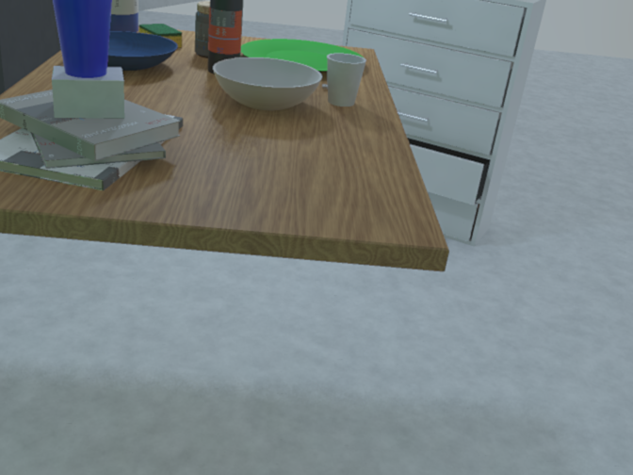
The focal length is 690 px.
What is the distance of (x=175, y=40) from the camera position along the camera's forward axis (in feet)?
4.610

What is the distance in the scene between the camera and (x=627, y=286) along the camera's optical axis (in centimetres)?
241.5

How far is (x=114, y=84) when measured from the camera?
858mm

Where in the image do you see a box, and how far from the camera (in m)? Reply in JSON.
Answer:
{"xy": [88, 95], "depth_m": 0.855}

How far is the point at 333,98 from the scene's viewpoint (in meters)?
1.175

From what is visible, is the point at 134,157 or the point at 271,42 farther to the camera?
the point at 271,42

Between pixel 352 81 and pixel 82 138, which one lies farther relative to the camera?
pixel 352 81

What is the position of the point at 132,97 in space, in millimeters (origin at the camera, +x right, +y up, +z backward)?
(-295, 224, -1105)

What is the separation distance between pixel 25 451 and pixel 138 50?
34.69 inches

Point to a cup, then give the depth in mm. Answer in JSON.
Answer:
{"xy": [344, 78], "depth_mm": 1149}

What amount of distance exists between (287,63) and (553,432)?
3.706 ft

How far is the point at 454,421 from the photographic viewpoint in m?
1.715

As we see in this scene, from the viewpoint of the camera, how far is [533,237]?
2678mm

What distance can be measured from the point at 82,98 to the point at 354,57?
1.657ft

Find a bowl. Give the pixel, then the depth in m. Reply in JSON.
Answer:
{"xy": [137, 47], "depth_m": 1.327}

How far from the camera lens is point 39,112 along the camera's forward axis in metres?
0.870

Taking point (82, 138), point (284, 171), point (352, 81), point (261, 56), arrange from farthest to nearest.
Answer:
point (261, 56) → point (352, 81) → point (284, 171) → point (82, 138)

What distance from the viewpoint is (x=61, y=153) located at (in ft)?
2.683

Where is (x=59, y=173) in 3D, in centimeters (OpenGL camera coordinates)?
(-29.8, 7.4, -79.9)

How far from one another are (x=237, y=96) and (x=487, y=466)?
1036 millimetres
